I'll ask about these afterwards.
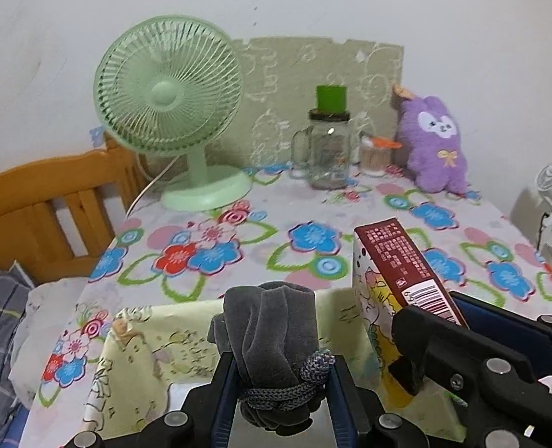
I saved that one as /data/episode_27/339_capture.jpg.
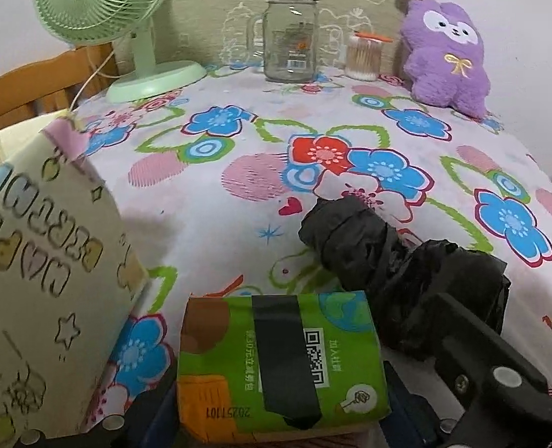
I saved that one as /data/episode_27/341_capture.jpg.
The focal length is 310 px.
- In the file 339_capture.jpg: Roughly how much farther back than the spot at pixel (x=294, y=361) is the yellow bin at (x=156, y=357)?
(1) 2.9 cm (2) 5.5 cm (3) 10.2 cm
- 3
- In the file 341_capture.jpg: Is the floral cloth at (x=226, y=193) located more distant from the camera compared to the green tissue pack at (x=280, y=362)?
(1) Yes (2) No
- 1
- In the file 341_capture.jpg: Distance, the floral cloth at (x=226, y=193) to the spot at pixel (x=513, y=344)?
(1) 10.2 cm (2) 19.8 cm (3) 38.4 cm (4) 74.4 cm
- 2
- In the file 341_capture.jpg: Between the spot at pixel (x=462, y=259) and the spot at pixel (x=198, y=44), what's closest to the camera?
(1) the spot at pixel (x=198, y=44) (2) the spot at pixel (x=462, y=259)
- 2
